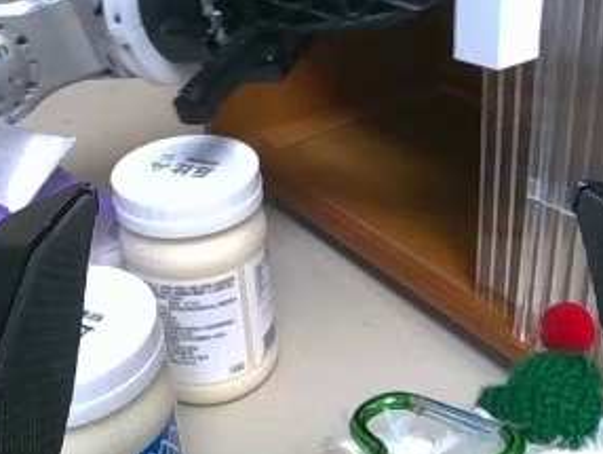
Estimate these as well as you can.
Input: What's the range from the camera to the point at column 13, row 374?
1) 15 centimeters 2) 11 centimeters 3) 8 centimeters
Output: 3)
Input: Depth of the point at column 1, row 117 minus depth of the point at column 235, row 269?
1) 5 centimeters 2) 9 centimeters
Output: 1)
Input: Where along the depth axis is the point at column 561, row 159, counting from the camera?
1) 25 centimeters 2) 15 centimeters 3) 8 centimeters 4) 43 centimeters
Output: 1)
Input: From the camera, how far is the point at column 142, row 252?
1) 7 centimeters 2) 18 centimeters 3) 11 centimeters 4) 28 centimeters
Output: 4)
Input: distance from camera to the point at column 355, row 216?
1) 16 centimeters 2) 25 centimeters 3) 11 centimeters 4) 37 centimeters
Output: 4)
Input: Roughly how far is the point at column 355, row 216 from the point at column 9, row 153 in the actual scene?
1) 9 centimeters 2) 15 centimeters 3) 26 centimeters
Output: 2)
Input: How far from the camera would you say the point at column 9, row 153 is?
1) 10 centimeters 2) 19 centimeters 3) 33 centimeters 4) 6 centimeters
Output: 3)
